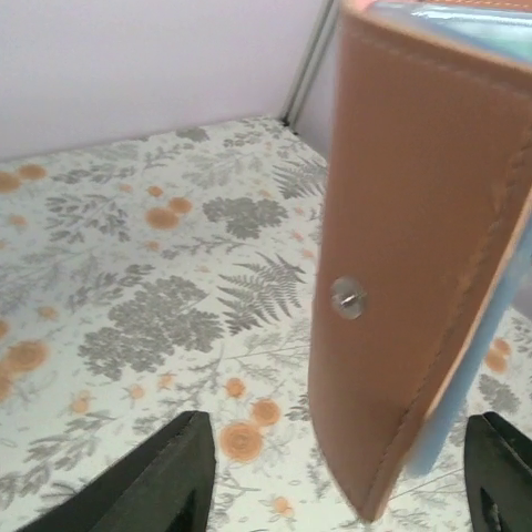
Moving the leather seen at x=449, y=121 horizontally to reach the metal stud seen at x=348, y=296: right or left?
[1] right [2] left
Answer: [2]
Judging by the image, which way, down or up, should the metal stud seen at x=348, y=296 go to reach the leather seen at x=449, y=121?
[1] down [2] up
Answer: [2]
